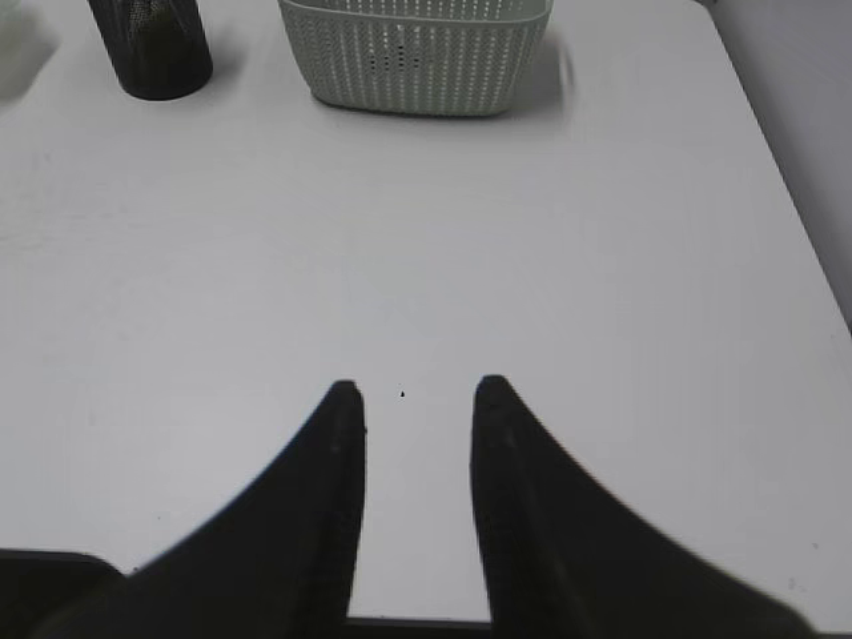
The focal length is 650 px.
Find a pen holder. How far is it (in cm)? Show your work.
Location: (153, 53)
Edge pixels: (110, 55), (202, 30)
Apparent span = √((202 − 110)² + (55 − 30)²) = 95 px
Physical span ≈ 7.0 cm
Distance from the camera = focal length × physical span ÷ apparent span = 650 × 7.0 ÷ 95 = 47.9 cm
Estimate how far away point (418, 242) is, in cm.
43.1
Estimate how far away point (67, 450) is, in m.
0.340
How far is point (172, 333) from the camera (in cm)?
38.3
